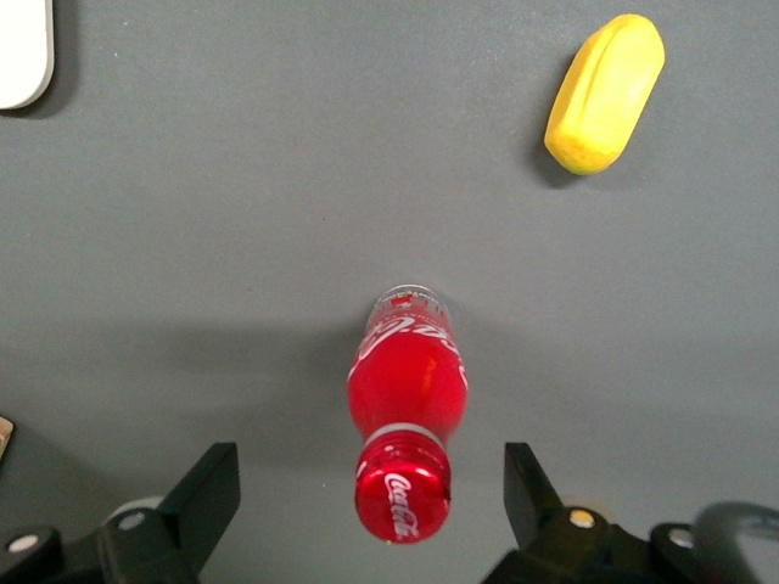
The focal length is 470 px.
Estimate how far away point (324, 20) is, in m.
0.272
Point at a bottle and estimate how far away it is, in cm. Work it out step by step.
Location: (407, 383)
Endpoints: (352, 414), (463, 414)
Apparent span = 463 - 352 = 111 px
Actual span ~ 4.0 cm
Depth = focal length * actual span / apparent span = 470 * 4.0 / 111 = 16.9 cm
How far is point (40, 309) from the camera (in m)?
0.312
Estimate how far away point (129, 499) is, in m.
0.339
